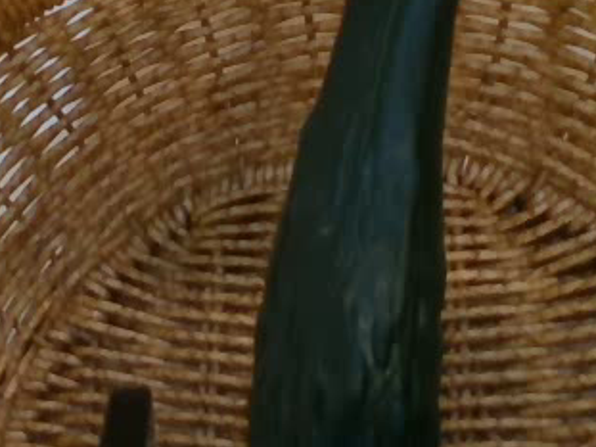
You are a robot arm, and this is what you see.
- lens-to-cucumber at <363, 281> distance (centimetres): 21.1
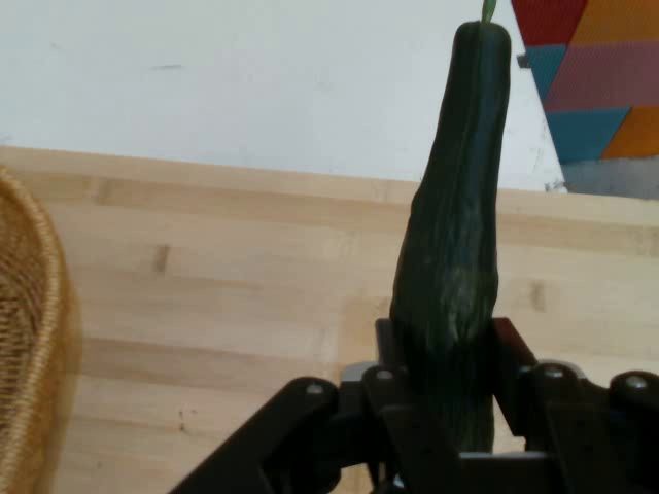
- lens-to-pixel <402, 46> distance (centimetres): 53.3
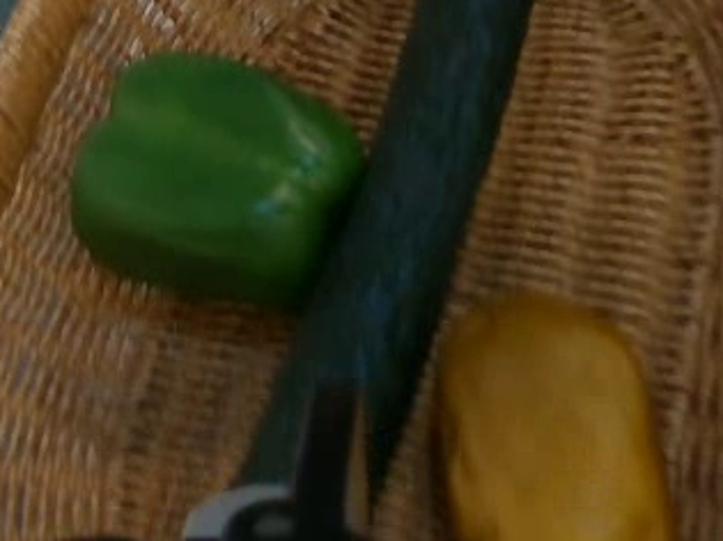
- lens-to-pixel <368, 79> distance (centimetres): 47.7
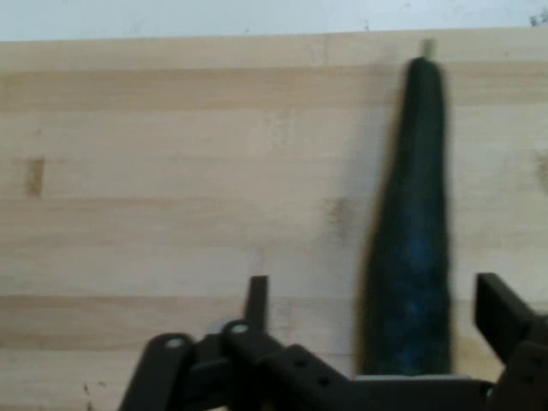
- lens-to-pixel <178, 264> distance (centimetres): 25.2
